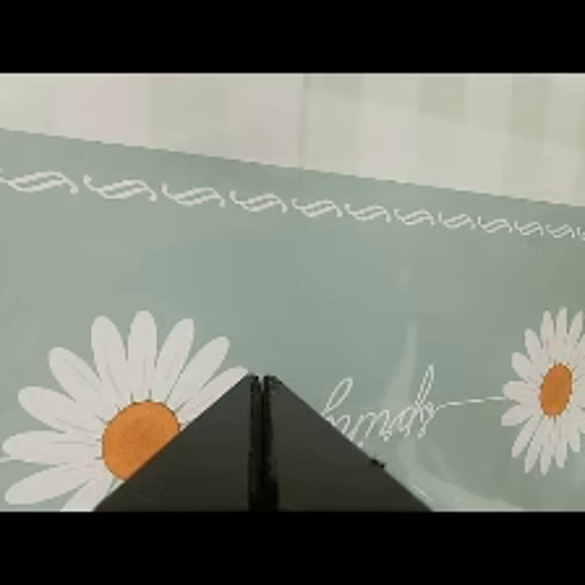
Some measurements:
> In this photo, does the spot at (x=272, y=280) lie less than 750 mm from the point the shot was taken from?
Yes.
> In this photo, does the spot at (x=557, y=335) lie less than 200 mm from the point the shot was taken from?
No.
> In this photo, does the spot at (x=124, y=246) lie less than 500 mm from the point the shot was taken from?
Yes.
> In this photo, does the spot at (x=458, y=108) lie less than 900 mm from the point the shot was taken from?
Yes.
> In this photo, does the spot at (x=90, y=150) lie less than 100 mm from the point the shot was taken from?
No.
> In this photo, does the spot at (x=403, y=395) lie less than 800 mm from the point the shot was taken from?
Yes.
